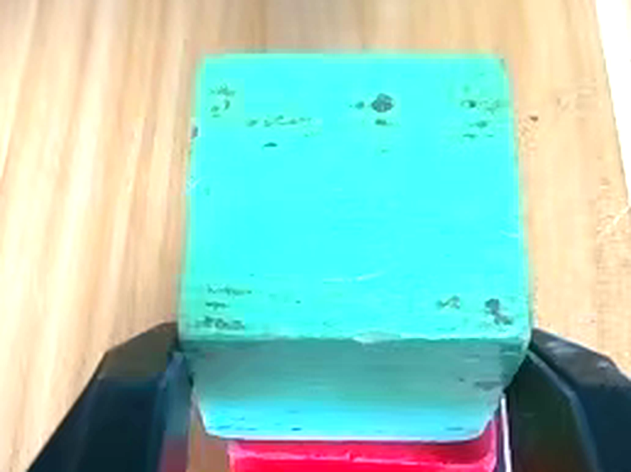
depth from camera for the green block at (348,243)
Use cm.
Around 10.7 centimetres.

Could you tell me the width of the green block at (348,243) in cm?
Around 3.7 centimetres.

